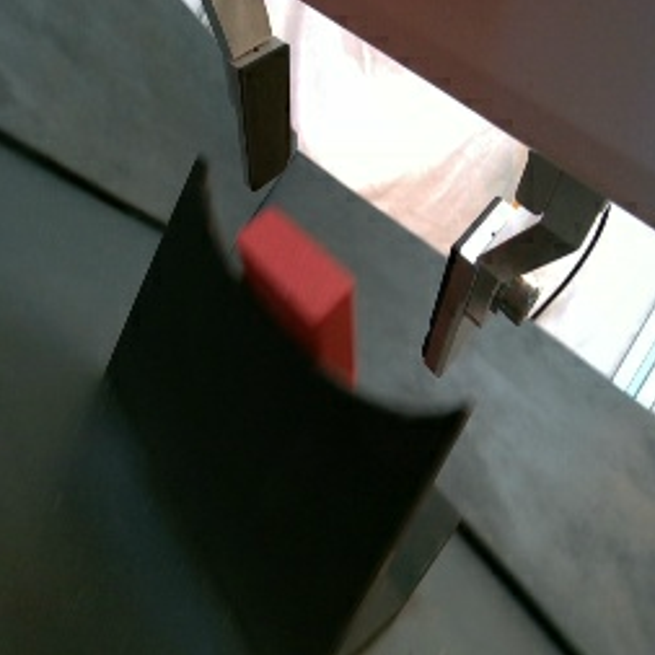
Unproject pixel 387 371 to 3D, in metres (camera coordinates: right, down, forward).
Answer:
(0.054, 0.030, 0.372)

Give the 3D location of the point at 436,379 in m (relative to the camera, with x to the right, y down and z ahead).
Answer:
(0.098, 0.035, 0.369)

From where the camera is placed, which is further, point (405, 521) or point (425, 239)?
point (425, 239)

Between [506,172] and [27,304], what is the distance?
0.543 metres

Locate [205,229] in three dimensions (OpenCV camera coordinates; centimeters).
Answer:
(-4.4, -2.7, 14.5)

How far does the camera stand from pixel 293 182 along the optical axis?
55.6 centimetres

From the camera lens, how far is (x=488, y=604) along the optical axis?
0.777 feet

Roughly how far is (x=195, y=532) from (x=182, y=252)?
74mm

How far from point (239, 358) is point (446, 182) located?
19.80 inches

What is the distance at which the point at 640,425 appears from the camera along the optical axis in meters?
0.351

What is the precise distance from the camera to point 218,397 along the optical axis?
5.12 inches

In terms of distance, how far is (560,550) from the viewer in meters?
0.288

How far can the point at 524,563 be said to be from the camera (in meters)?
0.282

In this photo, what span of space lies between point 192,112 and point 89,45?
0.368 feet

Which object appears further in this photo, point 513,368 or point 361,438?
point 513,368

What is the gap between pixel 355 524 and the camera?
102mm

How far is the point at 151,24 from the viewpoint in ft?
1.294

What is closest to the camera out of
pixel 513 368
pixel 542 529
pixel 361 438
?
pixel 361 438

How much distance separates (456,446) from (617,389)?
168mm

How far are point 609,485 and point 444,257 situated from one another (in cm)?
23.3

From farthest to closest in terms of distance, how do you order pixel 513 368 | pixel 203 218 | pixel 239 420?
pixel 513 368 > pixel 203 218 > pixel 239 420

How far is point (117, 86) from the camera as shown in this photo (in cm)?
35.3
